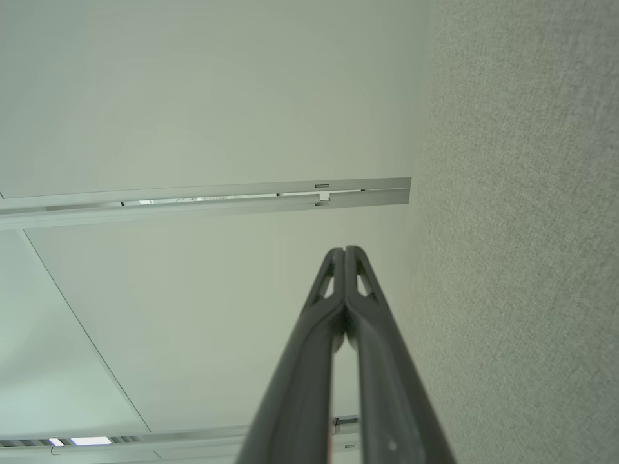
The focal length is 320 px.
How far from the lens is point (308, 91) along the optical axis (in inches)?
26.39

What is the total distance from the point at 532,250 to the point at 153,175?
0.800m

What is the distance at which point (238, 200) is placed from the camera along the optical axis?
0.811 m

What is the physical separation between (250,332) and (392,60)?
2.878ft

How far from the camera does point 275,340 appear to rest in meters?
1.073

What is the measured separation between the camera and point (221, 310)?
101.1 cm

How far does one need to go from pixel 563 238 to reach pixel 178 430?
1.531 m

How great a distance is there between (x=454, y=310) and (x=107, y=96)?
30.65 inches

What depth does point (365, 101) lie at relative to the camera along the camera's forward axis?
2.217 ft

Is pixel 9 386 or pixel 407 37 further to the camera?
pixel 9 386

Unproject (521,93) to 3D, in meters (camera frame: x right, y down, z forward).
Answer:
(0.134, -0.088, 0.189)

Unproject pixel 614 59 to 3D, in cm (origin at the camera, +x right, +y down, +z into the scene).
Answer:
(13.4, -7.6, 12.5)

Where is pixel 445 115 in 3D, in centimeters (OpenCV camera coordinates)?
(14.0, -12.0, 31.7)

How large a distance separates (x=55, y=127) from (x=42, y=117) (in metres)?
0.029

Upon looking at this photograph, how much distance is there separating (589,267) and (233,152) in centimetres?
70.9

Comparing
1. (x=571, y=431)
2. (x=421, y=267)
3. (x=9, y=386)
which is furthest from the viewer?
(x=9, y=386)

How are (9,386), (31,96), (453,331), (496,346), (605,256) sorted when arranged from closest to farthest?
(605,256)
(496,346)
(453,331)
(31,96)
(9,386)

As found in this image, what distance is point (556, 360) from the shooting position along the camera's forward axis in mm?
170

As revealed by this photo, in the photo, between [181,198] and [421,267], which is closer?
[421,267]

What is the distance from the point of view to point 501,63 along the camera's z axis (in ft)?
0.683

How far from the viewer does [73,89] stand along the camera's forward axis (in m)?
0.685

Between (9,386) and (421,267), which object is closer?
(421,267)

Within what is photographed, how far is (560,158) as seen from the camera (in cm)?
15.9
